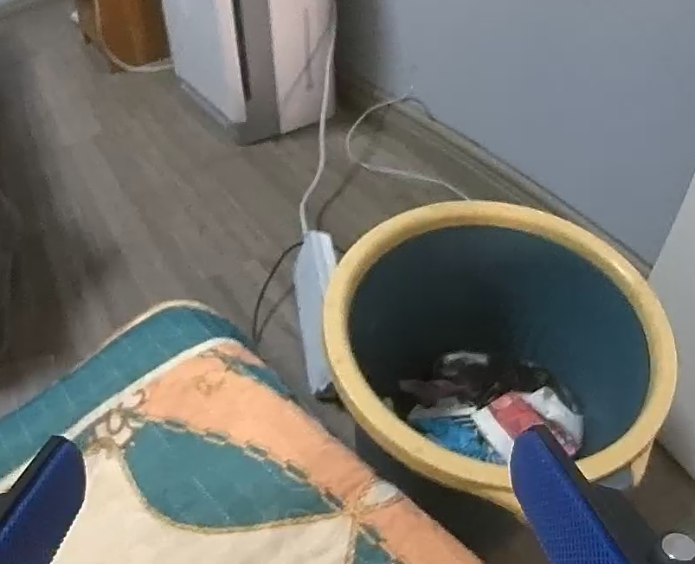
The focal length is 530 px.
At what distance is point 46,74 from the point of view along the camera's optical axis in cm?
142.2

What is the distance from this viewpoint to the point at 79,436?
306 millimetres

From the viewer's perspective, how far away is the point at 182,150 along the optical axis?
1022 millimetres

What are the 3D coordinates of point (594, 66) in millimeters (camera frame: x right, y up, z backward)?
(335, 287, -618)

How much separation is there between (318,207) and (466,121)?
29.9 centimetres

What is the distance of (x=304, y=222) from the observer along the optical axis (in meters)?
0.847

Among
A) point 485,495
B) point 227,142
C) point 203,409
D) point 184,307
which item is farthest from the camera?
point 227,142

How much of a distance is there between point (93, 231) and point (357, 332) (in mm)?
642

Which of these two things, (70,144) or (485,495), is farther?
(70,144)

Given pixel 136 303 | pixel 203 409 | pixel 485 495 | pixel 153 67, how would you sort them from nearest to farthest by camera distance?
pixel 485 495, pixel 203 409, pixel 136 303, pixel 153 67

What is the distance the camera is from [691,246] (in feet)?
1.437

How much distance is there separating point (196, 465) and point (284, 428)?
0.060m

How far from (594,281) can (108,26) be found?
1433 millimetres

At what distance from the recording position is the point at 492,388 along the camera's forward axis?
51.1cm

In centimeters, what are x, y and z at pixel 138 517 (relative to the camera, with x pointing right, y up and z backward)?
(-12.2, -14.1, -27.7)

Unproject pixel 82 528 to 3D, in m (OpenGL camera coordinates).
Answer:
(-0.158, -0.151, -0.269)

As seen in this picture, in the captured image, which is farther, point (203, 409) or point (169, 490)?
point (203, 409)

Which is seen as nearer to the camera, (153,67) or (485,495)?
(485,495)

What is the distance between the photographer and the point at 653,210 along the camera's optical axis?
636mm

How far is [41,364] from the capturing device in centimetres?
63.7

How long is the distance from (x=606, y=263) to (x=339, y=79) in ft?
2.845

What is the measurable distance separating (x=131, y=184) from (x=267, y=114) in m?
0.301

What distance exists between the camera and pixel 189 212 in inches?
34.38
